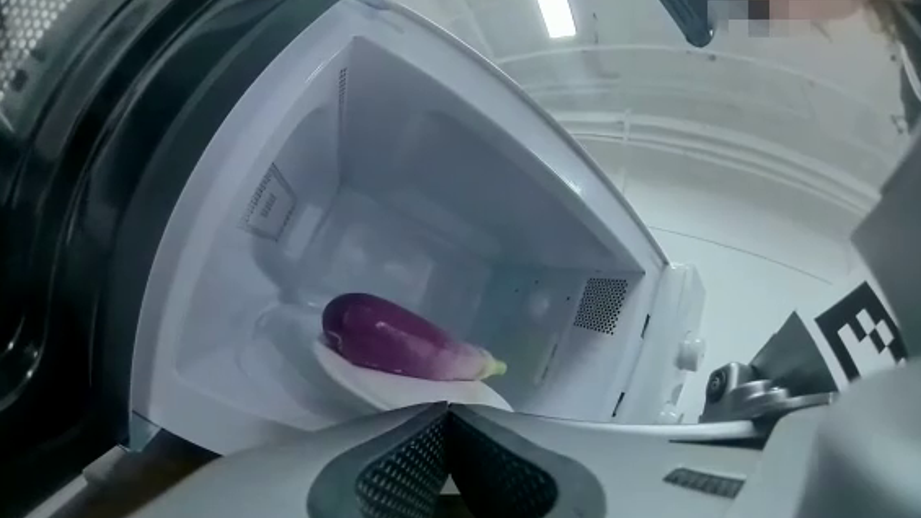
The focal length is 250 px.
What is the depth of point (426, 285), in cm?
37.7
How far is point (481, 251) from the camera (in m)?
0.375
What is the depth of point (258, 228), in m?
0.173
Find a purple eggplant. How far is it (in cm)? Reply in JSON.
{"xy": [372, 331], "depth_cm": 13.7}
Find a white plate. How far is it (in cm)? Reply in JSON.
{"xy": [390, 393], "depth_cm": 13.2}
